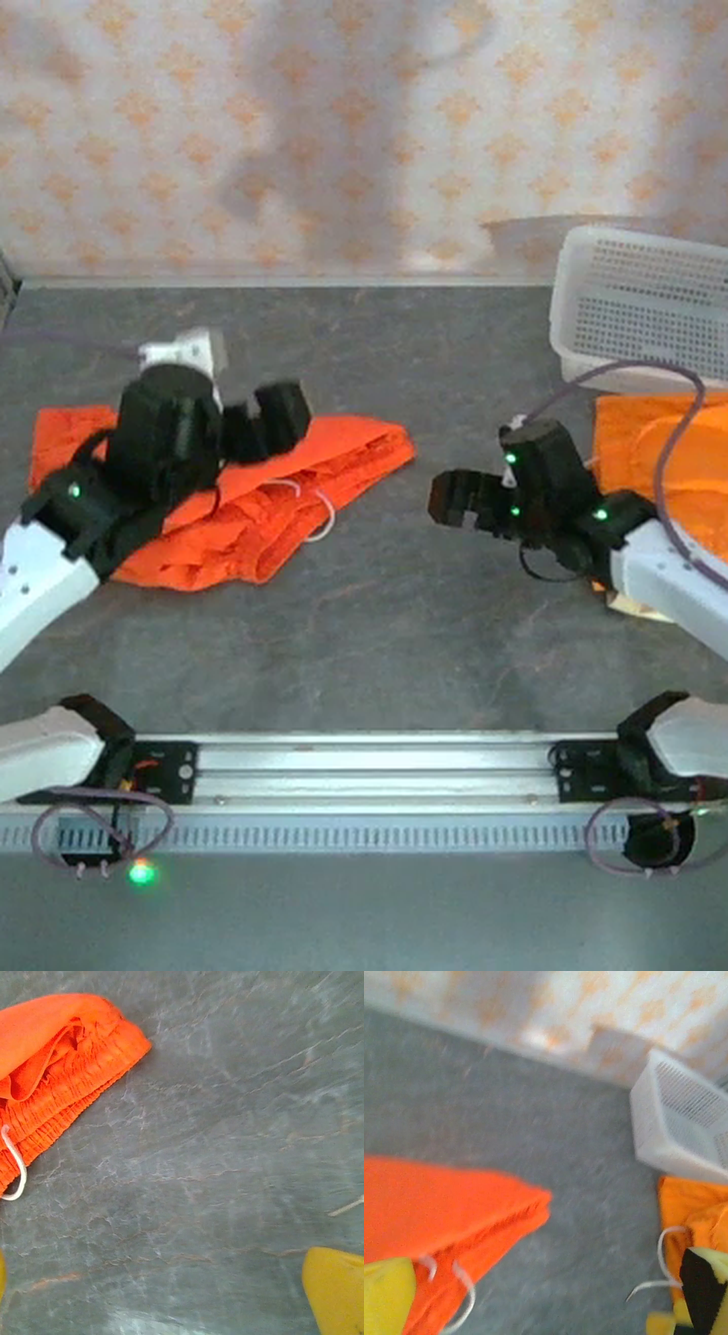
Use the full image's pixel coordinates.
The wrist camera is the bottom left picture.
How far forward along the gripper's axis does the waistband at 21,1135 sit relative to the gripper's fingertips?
6.9 in.

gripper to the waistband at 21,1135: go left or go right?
Left.

